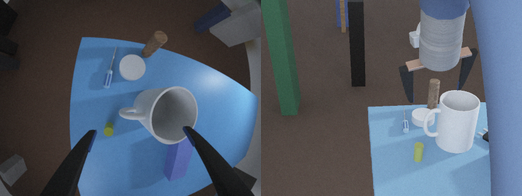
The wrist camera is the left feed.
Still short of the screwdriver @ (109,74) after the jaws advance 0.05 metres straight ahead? Yes.
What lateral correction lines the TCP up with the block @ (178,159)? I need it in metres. Maybe 0.114 metres to the right.
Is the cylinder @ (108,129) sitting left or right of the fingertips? Left!
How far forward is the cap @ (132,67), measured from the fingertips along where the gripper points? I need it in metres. 0.144 metres or so.
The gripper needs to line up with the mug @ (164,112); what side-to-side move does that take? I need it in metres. My estimate is 0.076 metres to the right.
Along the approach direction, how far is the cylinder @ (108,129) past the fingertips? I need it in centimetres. Close to 7.5 centimetres.
